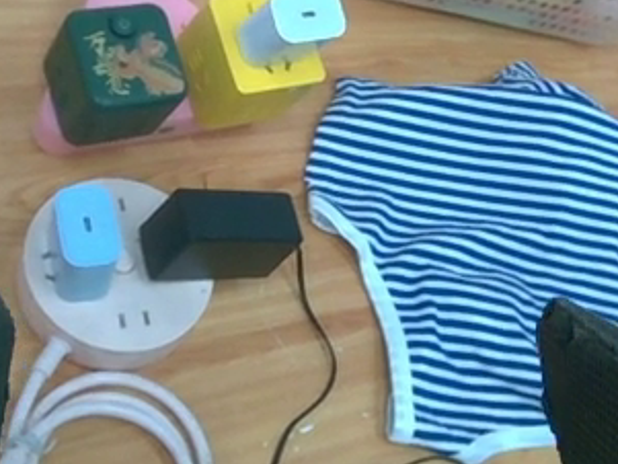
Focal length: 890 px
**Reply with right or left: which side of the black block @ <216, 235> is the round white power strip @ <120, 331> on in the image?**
left

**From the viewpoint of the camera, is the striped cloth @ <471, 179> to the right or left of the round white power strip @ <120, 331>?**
right

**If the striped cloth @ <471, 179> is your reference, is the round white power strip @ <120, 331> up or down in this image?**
down

